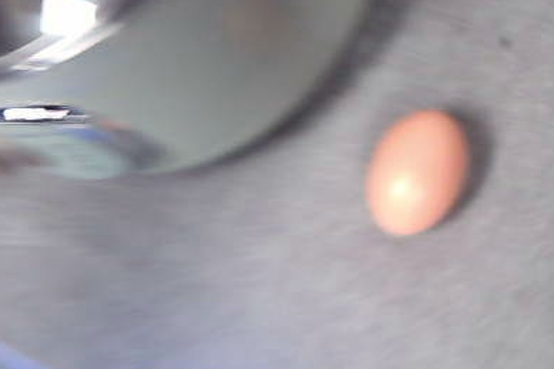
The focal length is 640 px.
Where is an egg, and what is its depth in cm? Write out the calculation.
Position in the image: (417, 170)
Edge pixels: (417, 113), (417, 232)
Apparent size = 232 - 113 = 119 px
True size ≈ 5.5 cm
Distance from the camera = focal length · true size / apparent size = 640 · 5.5 / 119 = 29.6 cm
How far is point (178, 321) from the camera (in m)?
0.352
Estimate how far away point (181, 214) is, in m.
0.362
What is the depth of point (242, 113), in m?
0.301
